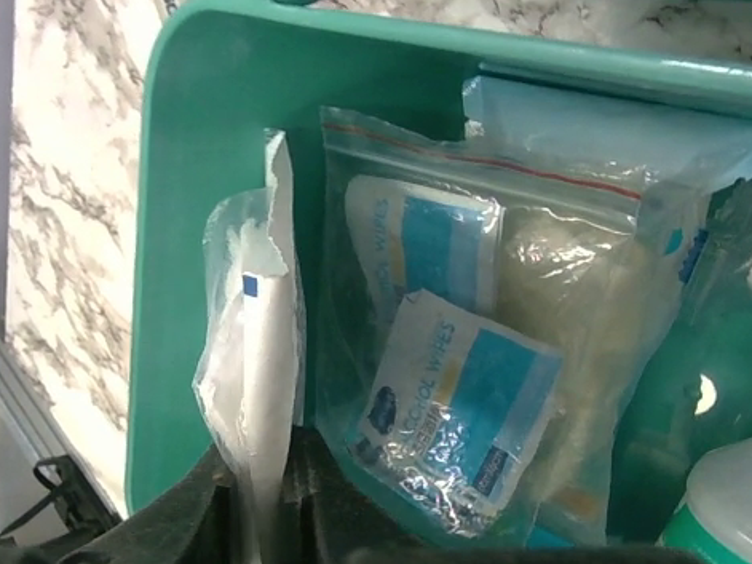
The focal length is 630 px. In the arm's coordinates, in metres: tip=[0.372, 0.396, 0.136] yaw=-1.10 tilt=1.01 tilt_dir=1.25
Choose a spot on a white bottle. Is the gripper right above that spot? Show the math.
White bottle: at (751, 507)
Going straight down, the gripper lands at: (391, 396)
Gap right in the image ≈ 0.083 m
Gap up in the image ≈ -0.014 m
Image right, in the arm's axes = (cos(yaw), sin(yaw)) = (cos(-1.10), sin(-1.10)) = (0.454, -0.891)
Image up, in the arm's axes = (-sin(yaw), cos(yaw)) = (0.891, 0.454)
Move = gap right · image right + gap up · image up = 0.083 · (0.454, -0.891) + (-0.014) · (0.891, 0.454) = (0.025, -0.080) m
Target = tip + move = (0.372, 0.396) + (0.025, -0.080) = (0.397, 0.316) m
Distance to move = √(0.025² + (-0.080)²) = 0.084 m
Lined up (within 0.02 m)? 0.084 ≥ 0.02, so no
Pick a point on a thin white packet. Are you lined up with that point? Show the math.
Thin white packet: at (251, 355)
Going straight down, the gripper lands at: (391, 396)
Gap right in the image ≈ 0.024 m (as if seen from straight overhead; perspective puts the point's pixel left of the landing spot)
Gap up in the image ≈ 0.027 m
Image right, in the arm's axes = (cos(yaw), sin(yaw)) = (cos(-1.10), sin(-1.10)) = (0.454, -0.891)
Image up, in the arm's axes = (-sin(yaw), cos(yaw)) = (0.891, 0.454)
Move = gap right · image right + gap up · image up = 0.024 · (0.454, -0.891) + 0.027 · (0.891, 0.454) = (0.035, -0.009) m
Target = tip + move = (0.372, 0.396) + (0.035, -0.009) = (0.407, 0.387) m
Distance to move = √(0.035² + (-0.009)²) = 0.036 m
Lined up (within 0.02 m)? 0.036 ≥ 0.02, so no
